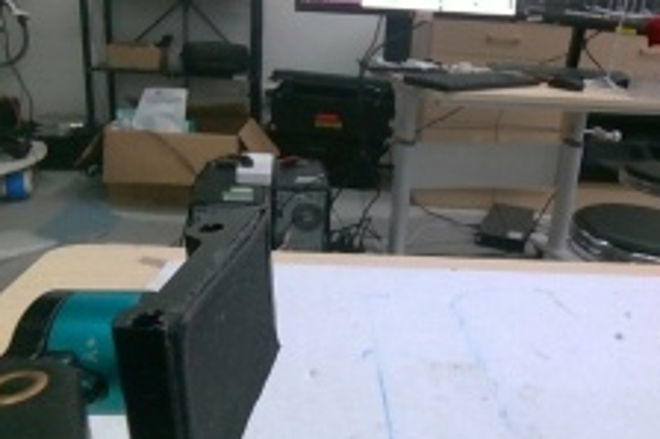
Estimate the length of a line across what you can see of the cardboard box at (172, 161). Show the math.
Physical span ≈ 64.5 cm
Opposite edges: (103, 176), (270, 141)
Apparent span = √((270 − 103)² + (176 − 141)²) = 171 px
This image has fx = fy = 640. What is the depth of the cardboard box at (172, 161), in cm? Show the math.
Distance = focal length × physical span / apparent span = 640 × 64.5 / 171 = 241.4 cm
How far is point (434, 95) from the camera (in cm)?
145.6
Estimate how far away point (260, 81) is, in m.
2.934
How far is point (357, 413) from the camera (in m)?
0.281
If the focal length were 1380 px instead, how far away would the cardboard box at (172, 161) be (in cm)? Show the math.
Distance = focal length × physical span / apparent span = 1380 × 64.5 / 171 = 520.5 cm
